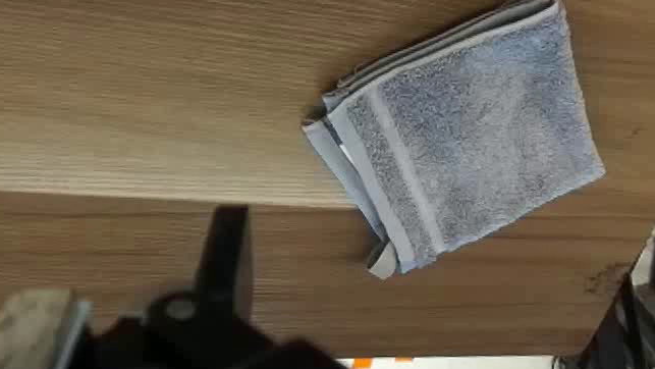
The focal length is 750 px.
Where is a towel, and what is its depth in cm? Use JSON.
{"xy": [477, 130], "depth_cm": 52.0}
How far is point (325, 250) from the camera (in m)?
0.566
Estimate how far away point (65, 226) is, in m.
0.506
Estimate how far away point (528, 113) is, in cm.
52.2
